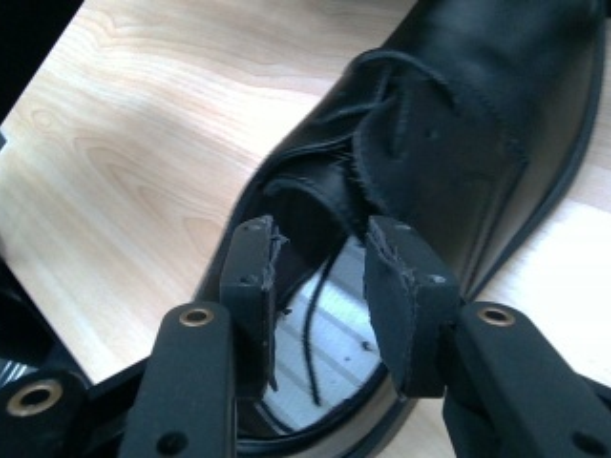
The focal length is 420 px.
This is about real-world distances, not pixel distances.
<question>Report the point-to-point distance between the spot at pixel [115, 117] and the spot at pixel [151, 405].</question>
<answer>roughly 0.365 m</answer>
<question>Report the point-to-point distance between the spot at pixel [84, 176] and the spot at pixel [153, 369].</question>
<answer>roughly 0.347 m</answer>
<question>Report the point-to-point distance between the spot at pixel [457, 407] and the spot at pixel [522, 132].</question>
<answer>roughly 0.124 m</answer>
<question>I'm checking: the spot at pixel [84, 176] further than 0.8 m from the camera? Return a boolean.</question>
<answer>false</answer>
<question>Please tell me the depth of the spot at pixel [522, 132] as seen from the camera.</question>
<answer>roughly 0.159 m</answer>
